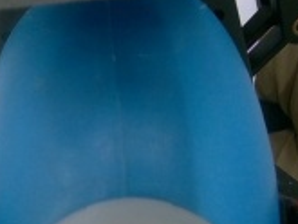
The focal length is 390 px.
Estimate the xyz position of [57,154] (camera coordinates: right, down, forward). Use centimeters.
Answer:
(-1.6, 0.7, 6.5)

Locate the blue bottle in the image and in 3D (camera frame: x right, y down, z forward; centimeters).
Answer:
(123, 149), at (-0.4, 0.6, 6.6)

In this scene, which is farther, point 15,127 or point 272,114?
point 272,114

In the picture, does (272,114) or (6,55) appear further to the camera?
(272,114)

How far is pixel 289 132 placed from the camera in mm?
474

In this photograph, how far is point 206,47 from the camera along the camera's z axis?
75 millimetres

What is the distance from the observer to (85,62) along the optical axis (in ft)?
0.23

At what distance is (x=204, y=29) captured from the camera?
0.252 feet

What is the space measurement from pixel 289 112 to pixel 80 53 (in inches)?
16.92

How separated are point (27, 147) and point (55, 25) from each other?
0.02m

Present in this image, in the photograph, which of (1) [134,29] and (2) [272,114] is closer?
(1) [134,29]

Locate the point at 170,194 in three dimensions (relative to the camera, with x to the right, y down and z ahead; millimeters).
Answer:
(3, 14, 66)

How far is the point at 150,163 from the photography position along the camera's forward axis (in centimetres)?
6.6

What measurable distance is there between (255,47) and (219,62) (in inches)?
1.92

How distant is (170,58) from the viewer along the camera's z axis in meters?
0.07

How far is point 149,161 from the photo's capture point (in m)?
0.07

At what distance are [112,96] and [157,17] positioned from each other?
0.02m

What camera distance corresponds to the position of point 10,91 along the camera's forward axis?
71 mm
